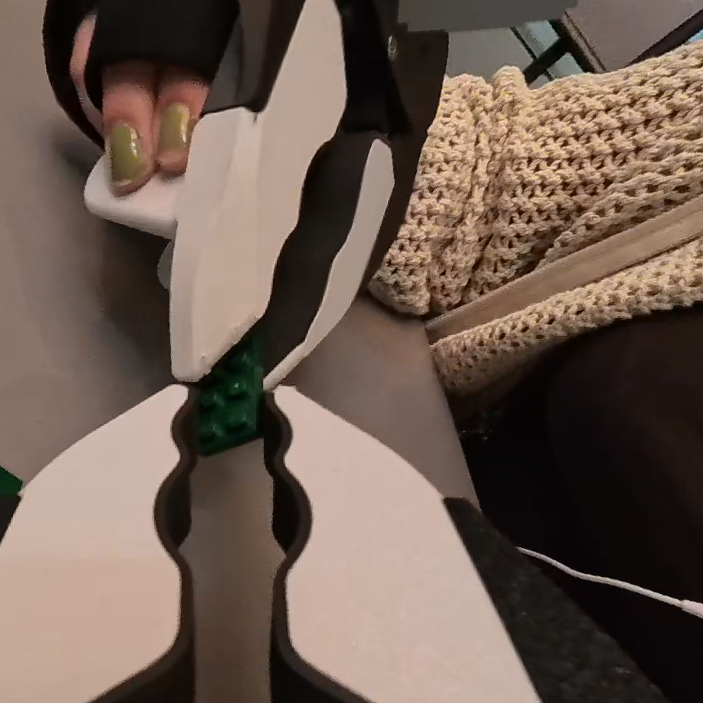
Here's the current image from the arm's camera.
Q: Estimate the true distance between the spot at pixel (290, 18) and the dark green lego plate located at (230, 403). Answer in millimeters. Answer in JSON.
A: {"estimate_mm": 81}
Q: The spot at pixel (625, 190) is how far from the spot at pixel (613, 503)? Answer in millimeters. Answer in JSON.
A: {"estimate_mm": 144}
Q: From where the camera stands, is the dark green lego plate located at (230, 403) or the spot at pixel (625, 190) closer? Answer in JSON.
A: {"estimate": "dark green lego plate located at (230, 403)"}
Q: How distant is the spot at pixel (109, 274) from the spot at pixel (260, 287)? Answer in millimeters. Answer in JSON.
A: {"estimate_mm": 98}
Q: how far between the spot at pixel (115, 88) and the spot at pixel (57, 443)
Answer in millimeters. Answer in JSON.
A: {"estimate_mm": 89}
